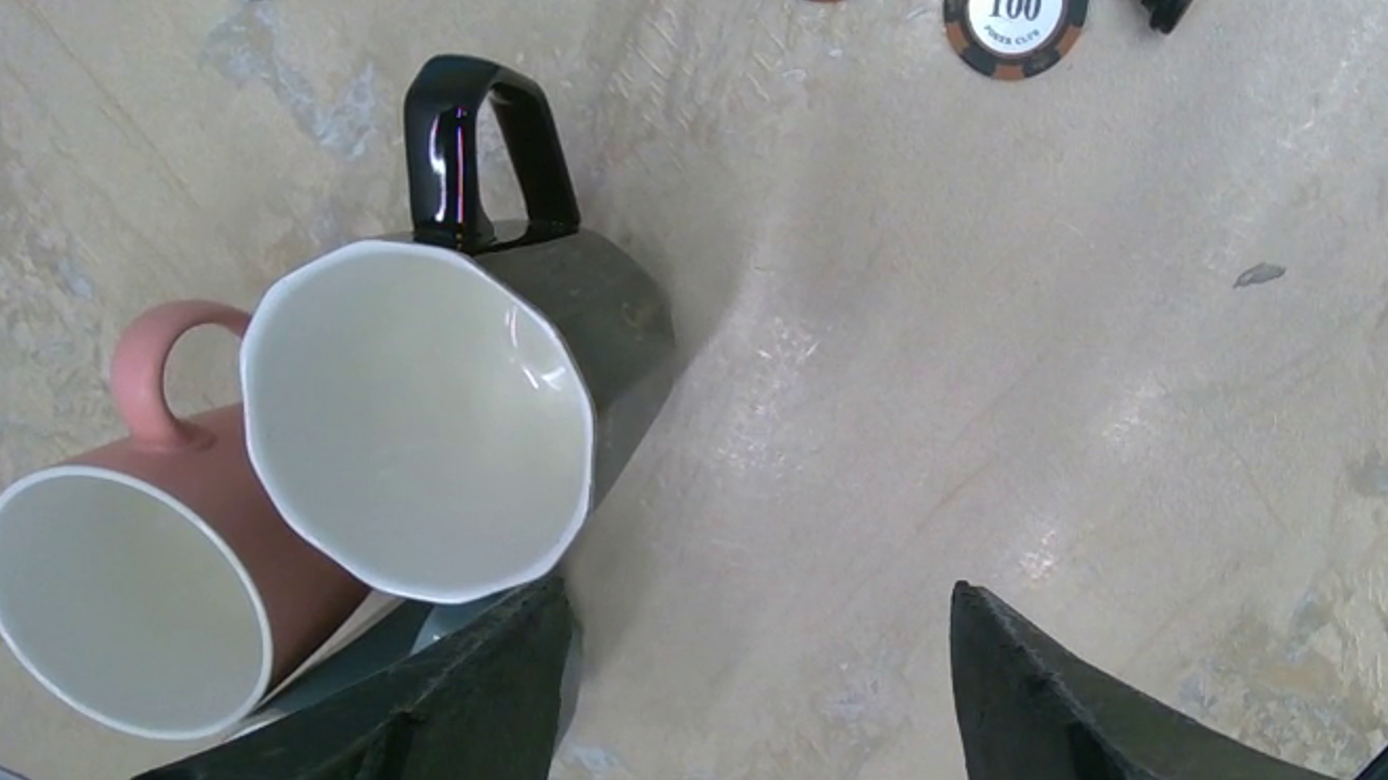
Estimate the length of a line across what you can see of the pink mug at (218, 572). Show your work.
Physical size ~ 7.4 cm
Opposite edges: (95, 449), (303, 657)
Size in the image = sqrt((303 - 95)**2 + (657 - 449)**2) = 294 px
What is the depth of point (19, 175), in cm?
30.5
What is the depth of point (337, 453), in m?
0.204
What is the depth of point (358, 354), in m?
0.195
